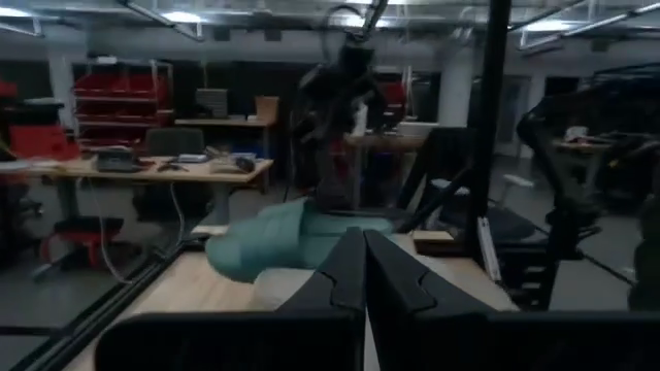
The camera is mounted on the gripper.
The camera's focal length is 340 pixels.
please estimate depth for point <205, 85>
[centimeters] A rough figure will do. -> about 484 cm
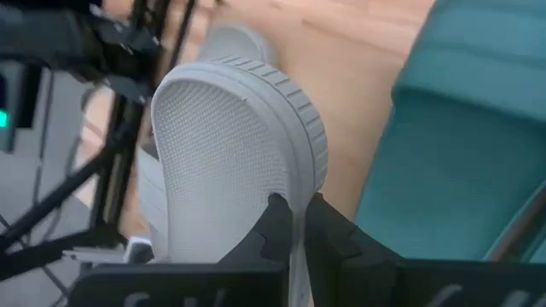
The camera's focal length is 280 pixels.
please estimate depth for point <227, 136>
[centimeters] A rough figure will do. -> about 13 cm
